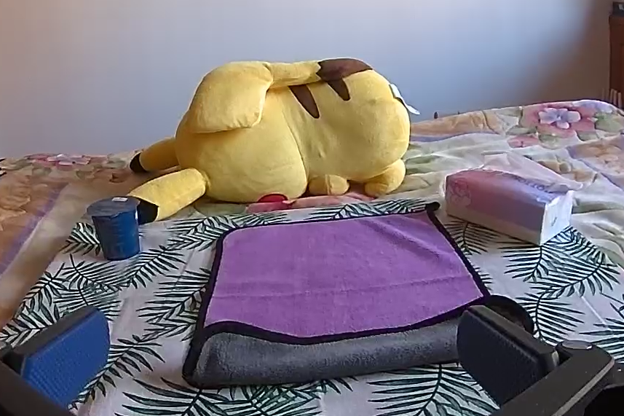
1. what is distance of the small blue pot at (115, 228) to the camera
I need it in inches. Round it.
26
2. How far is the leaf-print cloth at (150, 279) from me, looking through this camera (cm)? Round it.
61
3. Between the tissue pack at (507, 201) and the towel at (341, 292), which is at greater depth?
tissue pack
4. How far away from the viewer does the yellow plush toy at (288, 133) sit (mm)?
863
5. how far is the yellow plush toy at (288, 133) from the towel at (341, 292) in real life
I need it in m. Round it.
0.37
